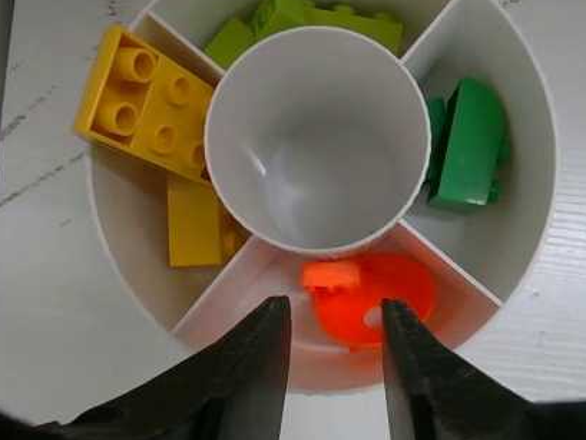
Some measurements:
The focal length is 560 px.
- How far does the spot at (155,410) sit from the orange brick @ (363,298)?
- About 6in
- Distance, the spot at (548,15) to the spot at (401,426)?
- About 9in
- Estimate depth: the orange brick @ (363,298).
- About 8in
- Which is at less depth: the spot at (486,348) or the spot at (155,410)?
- The spot at (155,410)
